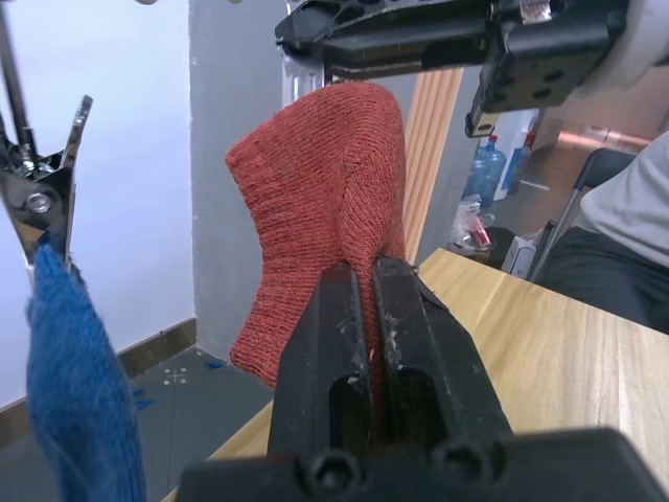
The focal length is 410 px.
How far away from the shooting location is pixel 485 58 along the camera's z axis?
5.19 inches

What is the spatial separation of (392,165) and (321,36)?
5.2 cm

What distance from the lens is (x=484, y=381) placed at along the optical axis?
63mm

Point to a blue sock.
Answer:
(74, 396)

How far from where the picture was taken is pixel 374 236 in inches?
3.91

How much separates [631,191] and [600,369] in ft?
2.292

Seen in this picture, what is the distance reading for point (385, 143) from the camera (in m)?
0.104

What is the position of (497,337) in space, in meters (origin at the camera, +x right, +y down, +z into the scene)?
(0.156, 0.085, 0.398)

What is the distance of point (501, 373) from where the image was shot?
0.348 meters

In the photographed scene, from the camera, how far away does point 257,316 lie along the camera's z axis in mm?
122

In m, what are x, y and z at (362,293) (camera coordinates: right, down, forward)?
(0.006, 0.010, 0.092)

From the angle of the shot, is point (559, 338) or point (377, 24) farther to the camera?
point (559, 338)

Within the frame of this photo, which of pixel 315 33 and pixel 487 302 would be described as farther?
pixel 487 302

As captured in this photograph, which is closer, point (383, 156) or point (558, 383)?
point (383, 156)

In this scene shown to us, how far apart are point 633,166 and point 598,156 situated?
0.511ft

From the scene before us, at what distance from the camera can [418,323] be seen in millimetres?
71

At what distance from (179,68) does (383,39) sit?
2.906 ft

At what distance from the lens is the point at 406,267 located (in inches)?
3.71
